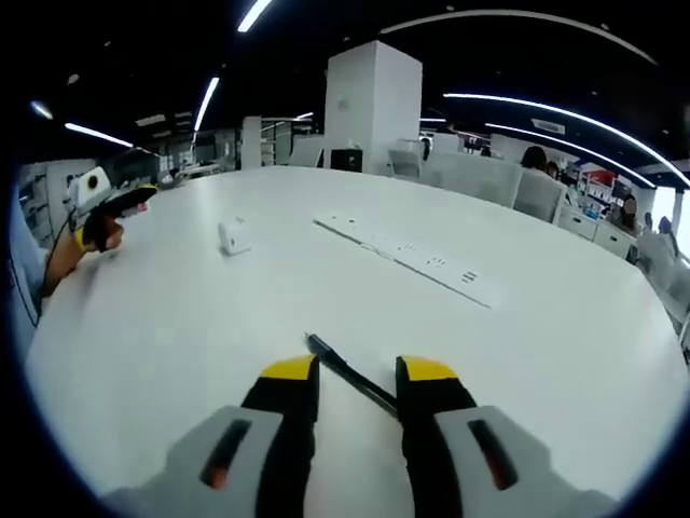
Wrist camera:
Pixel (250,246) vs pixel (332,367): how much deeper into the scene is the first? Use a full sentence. Relative to the camera, pixel (250,246) is deeper than pixel (332,367) by 0.15m.
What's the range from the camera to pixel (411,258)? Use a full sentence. The distance between the lens and pixel (411,258) is 0.26m.
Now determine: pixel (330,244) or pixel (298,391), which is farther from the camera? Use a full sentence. When pixel (330,244) and pixel (298,391) are compared by camera distance, the farther is pixel (330,244).
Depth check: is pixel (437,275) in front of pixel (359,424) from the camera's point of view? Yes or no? No.
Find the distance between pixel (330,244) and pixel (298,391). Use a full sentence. The segment joining pixel (330,244) and pixel (298,391) has a length of 0.23m.
